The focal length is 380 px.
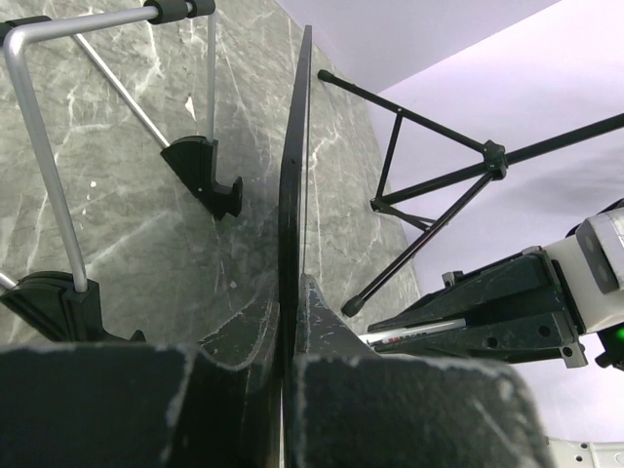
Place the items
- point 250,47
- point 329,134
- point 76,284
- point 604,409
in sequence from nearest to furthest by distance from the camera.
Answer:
point 76,284 < point 250,47 < point 329,134 < point 604,409

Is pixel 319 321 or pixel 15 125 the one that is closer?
pixel 319 321

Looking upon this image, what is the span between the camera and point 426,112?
0.880 metres

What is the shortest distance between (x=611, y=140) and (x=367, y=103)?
1.655 ft

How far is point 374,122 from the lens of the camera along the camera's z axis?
3.068ft

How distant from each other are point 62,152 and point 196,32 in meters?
0.227

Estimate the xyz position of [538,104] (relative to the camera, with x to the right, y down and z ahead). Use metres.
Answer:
(0.463, -0.268, 0.767)

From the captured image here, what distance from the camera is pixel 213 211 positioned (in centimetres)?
31.2

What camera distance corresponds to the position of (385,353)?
27.3 cm

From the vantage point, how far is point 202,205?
0.310 meters

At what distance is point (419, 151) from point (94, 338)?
0.827m

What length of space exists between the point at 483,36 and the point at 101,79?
0.831 metres

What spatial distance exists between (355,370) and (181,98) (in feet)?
1.130

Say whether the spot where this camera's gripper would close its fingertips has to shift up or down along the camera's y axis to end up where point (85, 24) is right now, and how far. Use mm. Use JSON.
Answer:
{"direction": "up", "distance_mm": 92}

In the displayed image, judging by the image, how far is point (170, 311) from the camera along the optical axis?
9.86 inches

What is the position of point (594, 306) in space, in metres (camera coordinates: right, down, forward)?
(0.176, 0.043, 0.234)

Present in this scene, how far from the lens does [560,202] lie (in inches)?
29.15

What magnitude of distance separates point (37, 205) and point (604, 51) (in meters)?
0.939

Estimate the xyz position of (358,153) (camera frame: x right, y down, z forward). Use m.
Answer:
(0.092, -0.160, 0.736)

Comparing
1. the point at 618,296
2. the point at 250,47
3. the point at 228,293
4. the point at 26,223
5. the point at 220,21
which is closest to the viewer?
the point at 26,223

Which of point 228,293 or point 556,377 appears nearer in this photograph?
point 228,293

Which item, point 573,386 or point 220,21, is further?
point 573,386

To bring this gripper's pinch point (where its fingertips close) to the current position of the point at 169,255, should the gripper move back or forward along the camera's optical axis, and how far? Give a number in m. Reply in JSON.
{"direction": "forward", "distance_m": 0.115}

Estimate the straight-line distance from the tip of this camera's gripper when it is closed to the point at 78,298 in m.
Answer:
0.097

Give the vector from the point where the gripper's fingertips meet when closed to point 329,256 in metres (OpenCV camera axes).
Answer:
(0.029, 0.008, 0.333)

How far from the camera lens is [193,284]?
0.903 feet

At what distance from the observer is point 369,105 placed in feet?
3.072
